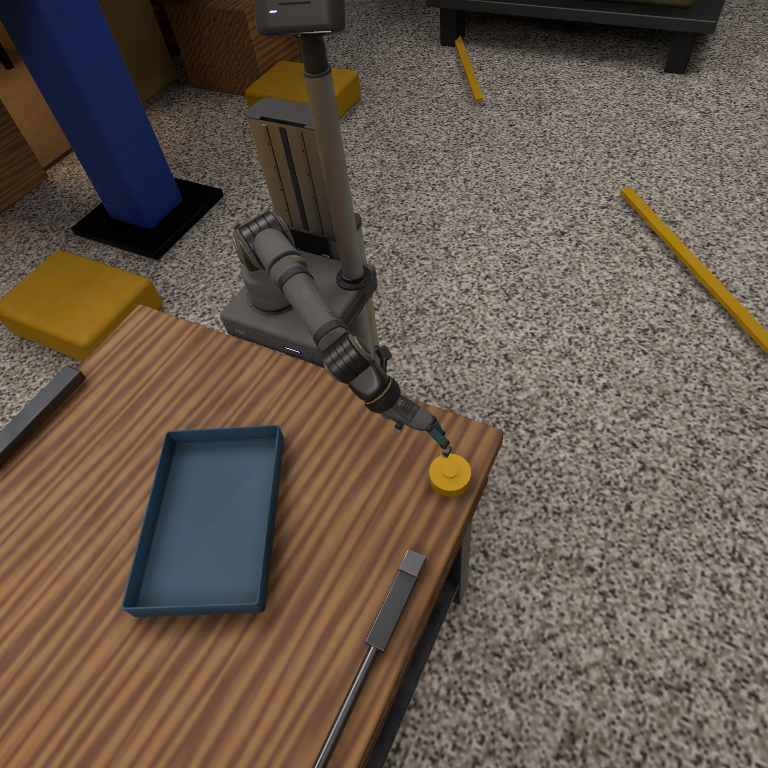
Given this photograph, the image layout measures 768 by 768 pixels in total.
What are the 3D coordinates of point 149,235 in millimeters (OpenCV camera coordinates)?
(-1213, -768, 3009)

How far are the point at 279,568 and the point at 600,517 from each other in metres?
1.263

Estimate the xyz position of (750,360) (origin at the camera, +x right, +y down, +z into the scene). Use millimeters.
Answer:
(1419, -91, 2253)

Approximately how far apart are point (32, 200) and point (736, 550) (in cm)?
387.5

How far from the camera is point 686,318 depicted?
2409mm

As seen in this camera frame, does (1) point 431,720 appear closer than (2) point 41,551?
No

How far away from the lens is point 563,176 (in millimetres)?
3068

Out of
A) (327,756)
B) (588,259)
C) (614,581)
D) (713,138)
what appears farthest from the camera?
(713,138)

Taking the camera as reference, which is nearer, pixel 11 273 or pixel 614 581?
pixel 614 581

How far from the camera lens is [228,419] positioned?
1272 mm

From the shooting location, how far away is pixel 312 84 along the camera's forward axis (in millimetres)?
1058

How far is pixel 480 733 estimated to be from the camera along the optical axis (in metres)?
1.593

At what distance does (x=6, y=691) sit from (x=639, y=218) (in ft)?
9.615

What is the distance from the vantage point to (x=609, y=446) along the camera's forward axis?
6.842 feet

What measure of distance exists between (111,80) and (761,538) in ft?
10.196

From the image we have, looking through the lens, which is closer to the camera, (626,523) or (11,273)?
(626,523)

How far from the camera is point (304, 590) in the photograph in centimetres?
103.0

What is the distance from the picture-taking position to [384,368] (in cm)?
99.9

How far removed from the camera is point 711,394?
217.7cm

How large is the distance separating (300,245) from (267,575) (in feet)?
2.859

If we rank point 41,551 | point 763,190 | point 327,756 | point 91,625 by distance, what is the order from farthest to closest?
point 763,190, point 41,551, point 91,625, point 327,756

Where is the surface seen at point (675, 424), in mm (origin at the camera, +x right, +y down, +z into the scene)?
(1059, 147, 2115)

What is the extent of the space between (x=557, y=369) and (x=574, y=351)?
0.121 meters
